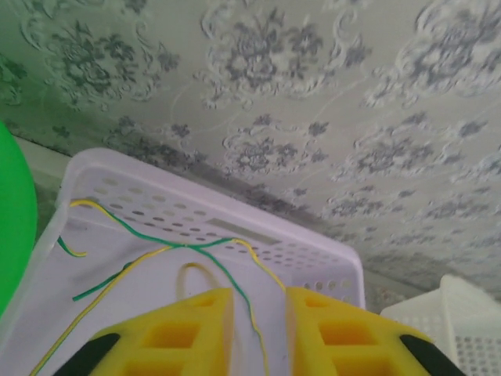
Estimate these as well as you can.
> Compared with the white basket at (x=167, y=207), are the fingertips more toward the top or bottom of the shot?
bottom
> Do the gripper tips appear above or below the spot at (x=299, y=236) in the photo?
below
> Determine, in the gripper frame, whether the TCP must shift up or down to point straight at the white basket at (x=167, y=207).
down
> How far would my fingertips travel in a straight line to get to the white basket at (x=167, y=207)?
12.1 cm
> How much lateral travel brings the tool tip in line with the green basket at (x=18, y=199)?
9.3 cm to the left
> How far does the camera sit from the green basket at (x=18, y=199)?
11.8 cm
